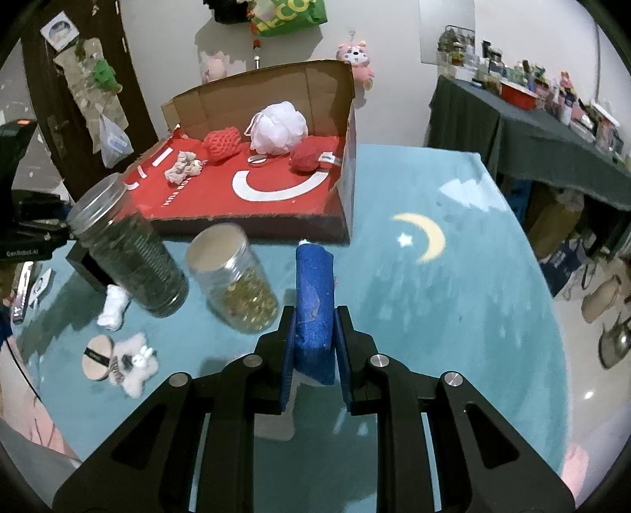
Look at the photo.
How far off is the point at (x=440, y=143) from the point at (x=216, y=298), in mm? Digits only.
=> 1195
How far off is the point at (x=127, y=376) from the point at (x=276, y=437), in mm? Digits only.
=> 134
How far off is the point at (x=457, y=130) from the point at (x=381, y=322), in mm? Digits only.
=> 931
Give me the range from the camera to the point at (x=440, y=143). (in mm) Digits only.
=> 967
I want to know how far the point at (x=159, y=231) is from the camera. (in mm) Digits only.
=> 259
From the camera, how far is the point at (x=216, y=298), in mm? Digits only.
=> 140
camera to the point at (x=381, y=322) distance pls
(in mm) Digits only.
=> 168
Am I right that the point at (x=457, y=130) is closer to the camera than the point at (x=276, y=437), or not? Yes or no?
=> no
